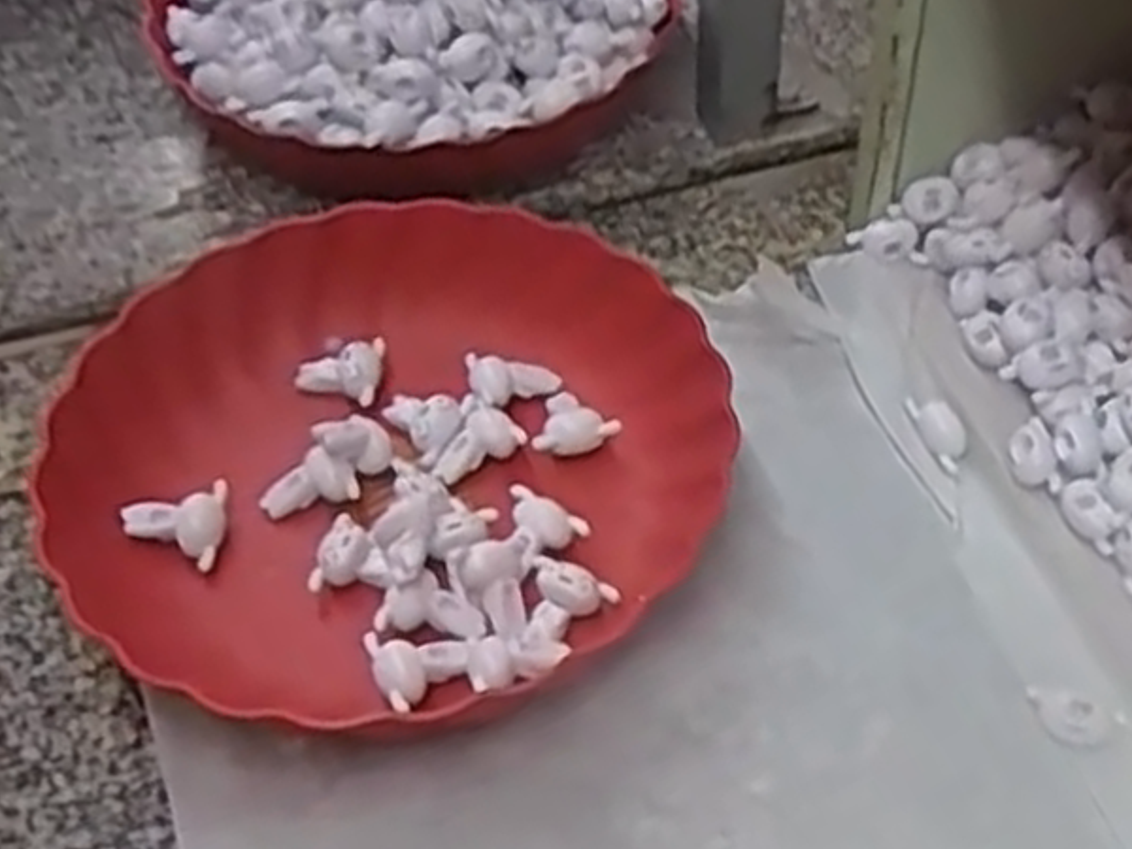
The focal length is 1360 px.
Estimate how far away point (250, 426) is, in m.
0.491
